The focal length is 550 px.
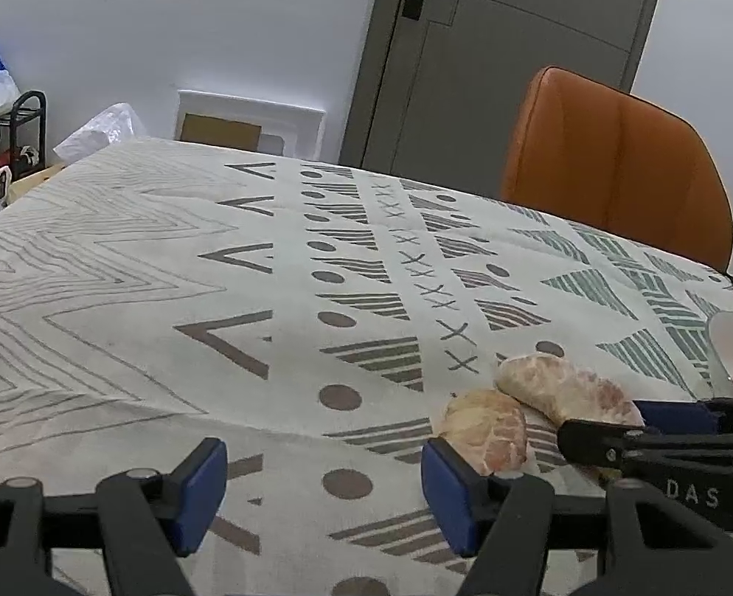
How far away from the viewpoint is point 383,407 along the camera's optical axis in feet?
0.77

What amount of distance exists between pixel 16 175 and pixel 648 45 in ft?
6.85

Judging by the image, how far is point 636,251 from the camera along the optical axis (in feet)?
1.73

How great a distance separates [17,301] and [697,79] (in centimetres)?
166.1

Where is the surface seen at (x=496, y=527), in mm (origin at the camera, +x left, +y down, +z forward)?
(-21, 36, 81)

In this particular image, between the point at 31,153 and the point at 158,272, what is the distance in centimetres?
167.7

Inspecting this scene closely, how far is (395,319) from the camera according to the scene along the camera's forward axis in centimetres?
28.7

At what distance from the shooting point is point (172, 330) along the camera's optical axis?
0.23 meters

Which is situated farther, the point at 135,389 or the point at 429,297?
the point at 429,297

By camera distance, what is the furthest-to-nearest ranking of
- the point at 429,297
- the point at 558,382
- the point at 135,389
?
the point at 429,297
the point at 558,382
the point at 135,389

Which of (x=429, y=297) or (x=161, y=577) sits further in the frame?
(x=429, y=297)

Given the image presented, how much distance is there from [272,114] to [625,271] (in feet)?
4.46

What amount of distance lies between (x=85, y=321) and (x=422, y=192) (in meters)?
0.35

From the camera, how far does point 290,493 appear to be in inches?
7.16

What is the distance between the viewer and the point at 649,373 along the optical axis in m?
0.31

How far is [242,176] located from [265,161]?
54 mm

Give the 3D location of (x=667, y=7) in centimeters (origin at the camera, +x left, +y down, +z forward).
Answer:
(-98.5, -93.9, 139.9)

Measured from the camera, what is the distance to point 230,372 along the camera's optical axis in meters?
0.22

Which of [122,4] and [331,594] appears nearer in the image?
[331,594]

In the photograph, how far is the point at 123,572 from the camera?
63mm

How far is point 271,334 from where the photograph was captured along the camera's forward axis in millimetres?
249

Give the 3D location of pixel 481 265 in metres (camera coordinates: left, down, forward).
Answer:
(-0.081, -0.023, 0.383)

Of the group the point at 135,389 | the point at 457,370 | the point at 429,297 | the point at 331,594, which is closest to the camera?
the point at 331,594
